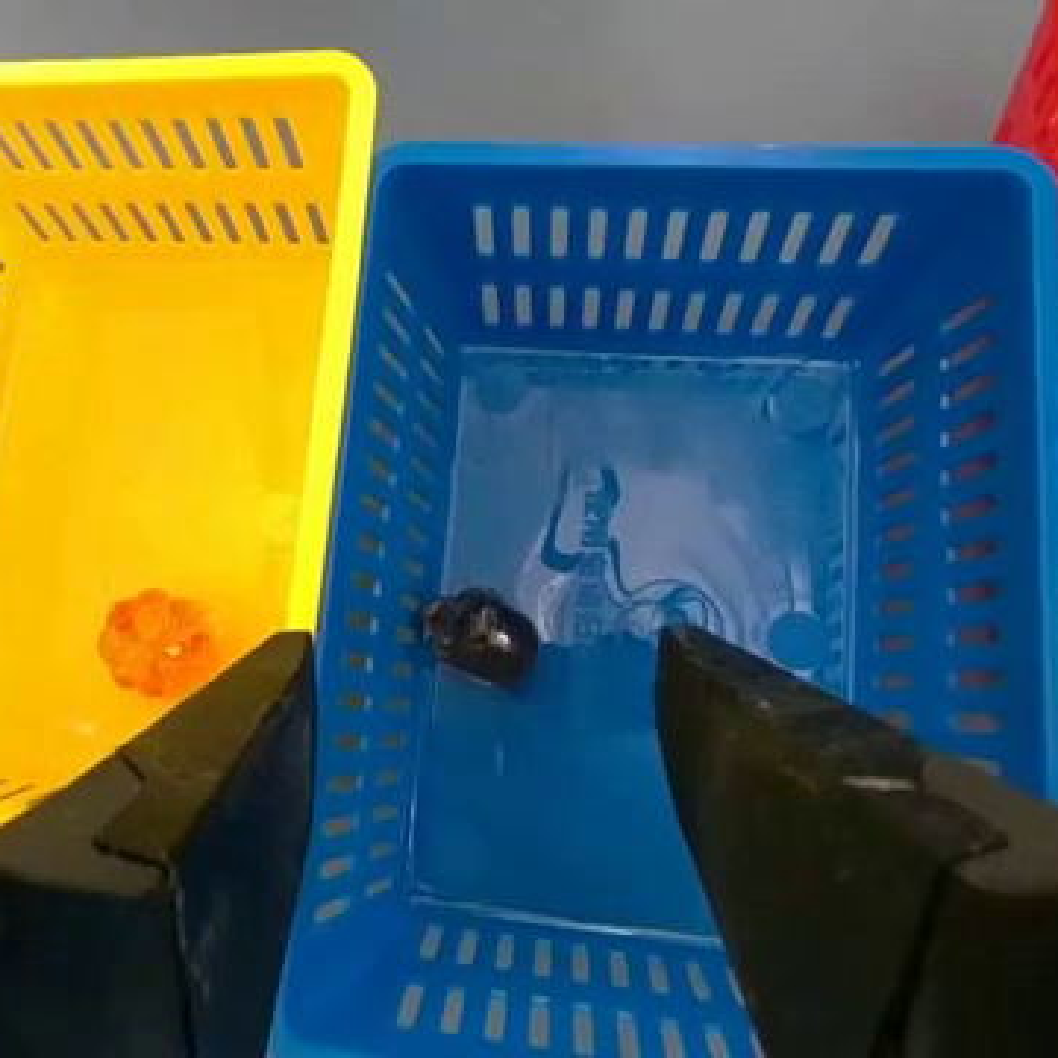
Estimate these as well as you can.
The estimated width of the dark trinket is 16 mm.
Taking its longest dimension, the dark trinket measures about 25 mm.
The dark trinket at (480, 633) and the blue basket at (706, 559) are 51 mm apart.
